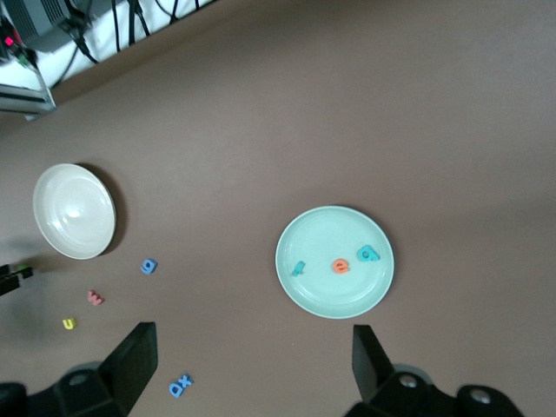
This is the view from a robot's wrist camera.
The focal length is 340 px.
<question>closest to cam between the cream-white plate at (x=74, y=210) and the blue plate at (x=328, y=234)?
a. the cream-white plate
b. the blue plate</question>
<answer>b</answer>
